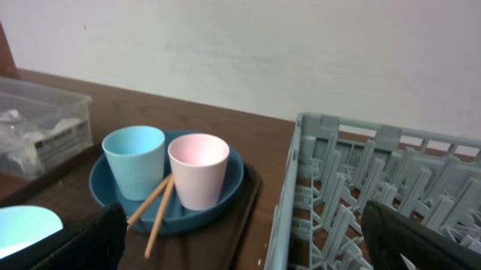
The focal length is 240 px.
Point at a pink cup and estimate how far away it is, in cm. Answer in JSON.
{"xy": [198, 150], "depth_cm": 33.3}
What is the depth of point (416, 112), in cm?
51.5
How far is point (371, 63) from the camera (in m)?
0.502
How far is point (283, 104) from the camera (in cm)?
60.1
